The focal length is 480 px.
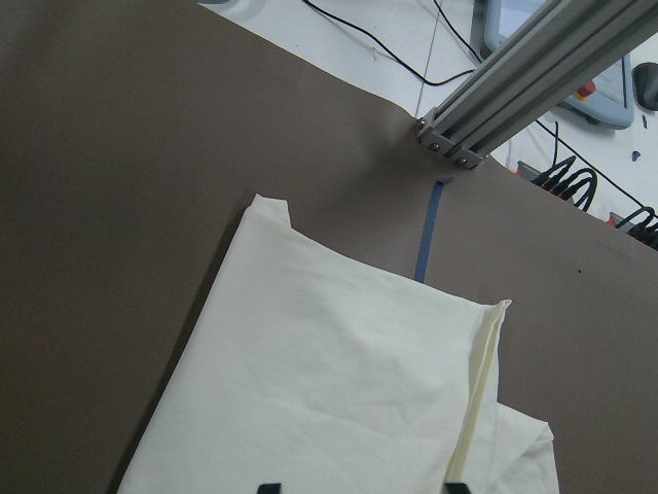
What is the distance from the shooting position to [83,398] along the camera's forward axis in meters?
0.294

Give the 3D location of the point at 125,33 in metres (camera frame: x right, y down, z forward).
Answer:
(-0.165, -0.175, 0.387)

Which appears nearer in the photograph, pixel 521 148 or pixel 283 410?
pixel 283 410

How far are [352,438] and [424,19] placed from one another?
0.609 meters

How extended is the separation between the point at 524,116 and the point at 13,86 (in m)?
0.398

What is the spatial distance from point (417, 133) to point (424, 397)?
25.2 cm

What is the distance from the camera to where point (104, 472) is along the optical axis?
28.6 centimetres

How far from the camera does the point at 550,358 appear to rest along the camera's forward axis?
17.83 inches

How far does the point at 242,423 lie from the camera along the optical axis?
325mm

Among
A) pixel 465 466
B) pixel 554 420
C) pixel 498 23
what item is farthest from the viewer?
pixel 498 23

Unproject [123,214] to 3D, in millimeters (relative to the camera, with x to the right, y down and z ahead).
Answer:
(-146, -25, 340)

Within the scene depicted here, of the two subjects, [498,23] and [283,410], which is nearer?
[283,410]

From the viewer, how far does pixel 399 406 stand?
37.5 cm

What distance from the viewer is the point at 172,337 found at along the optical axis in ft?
1.070

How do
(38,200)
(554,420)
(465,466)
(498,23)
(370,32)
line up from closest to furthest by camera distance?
(38,200), (465,466), (554,420), (370,32), (498,23)

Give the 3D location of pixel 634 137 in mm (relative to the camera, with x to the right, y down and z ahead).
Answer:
(521, -192, 813)

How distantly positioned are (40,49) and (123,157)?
0.338 ft

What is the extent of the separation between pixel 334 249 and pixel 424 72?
388 mm

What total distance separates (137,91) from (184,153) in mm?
62

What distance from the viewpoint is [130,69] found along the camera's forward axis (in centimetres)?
37.8

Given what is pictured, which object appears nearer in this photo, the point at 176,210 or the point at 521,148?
the point at 176,210

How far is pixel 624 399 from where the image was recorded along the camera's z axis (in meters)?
0.474

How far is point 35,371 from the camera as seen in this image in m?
0.288
